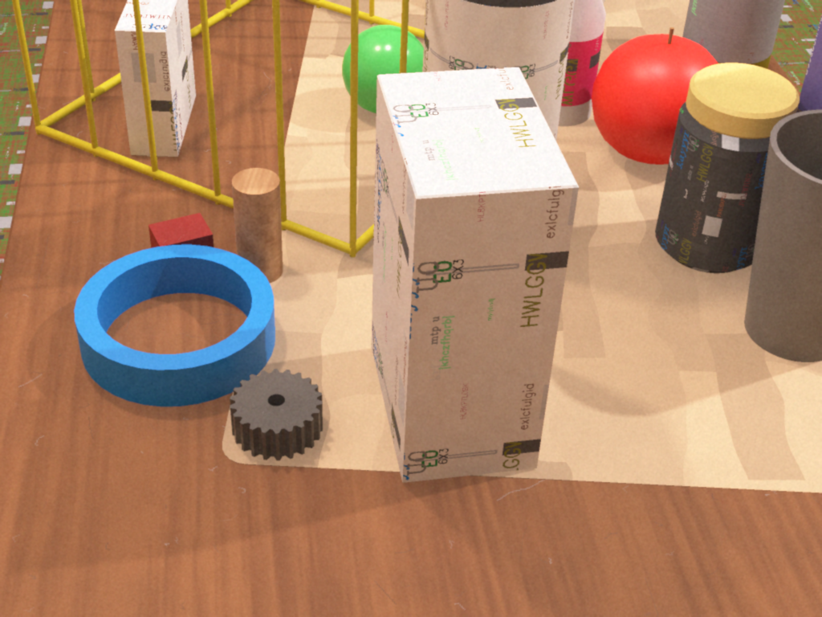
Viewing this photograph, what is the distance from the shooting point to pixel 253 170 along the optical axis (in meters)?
0.639

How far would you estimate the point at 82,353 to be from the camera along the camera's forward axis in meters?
0.599

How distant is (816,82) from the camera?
2.084ft

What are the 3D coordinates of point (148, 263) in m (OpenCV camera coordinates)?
(-0.136, -0.023, 0.633)

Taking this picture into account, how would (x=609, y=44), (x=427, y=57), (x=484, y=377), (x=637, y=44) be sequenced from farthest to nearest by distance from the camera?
1. (x=609, y=44)
2. (x=637, y=44)
3. (x=427, y=57)
4. (x=484, y=377)

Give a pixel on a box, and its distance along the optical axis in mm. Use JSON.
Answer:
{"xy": [466, 268], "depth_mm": 480}

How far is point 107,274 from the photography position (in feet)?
2.046

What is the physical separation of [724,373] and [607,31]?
1.220 ft

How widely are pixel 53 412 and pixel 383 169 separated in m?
0.199

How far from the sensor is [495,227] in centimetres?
46.9

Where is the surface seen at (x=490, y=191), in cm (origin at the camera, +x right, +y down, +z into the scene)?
(3.0, -4.4, 45.9)

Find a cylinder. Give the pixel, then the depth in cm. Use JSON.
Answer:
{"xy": [258, 220], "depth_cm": 63.3}

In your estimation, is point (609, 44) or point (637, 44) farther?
point (609, 44)

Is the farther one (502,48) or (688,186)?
(688,186)

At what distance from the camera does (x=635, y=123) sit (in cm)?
72.5

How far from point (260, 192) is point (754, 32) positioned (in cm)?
39.1

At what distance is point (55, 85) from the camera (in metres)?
0.816

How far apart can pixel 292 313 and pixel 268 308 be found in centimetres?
3.6

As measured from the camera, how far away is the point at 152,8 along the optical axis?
0.720m
